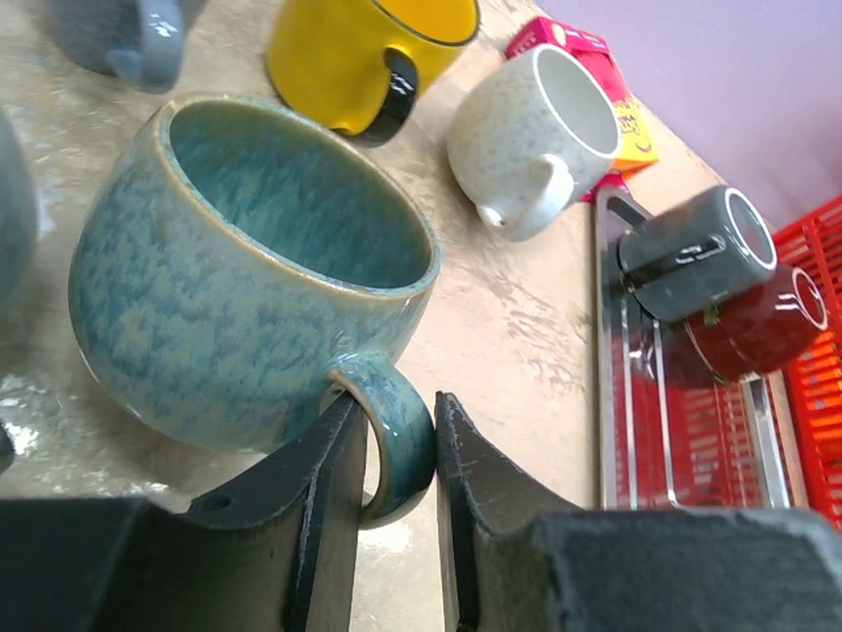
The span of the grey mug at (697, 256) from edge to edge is 8 centimeters.
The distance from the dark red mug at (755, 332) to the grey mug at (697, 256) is 11 centimeters.
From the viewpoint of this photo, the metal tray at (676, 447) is 39 centimeters away.
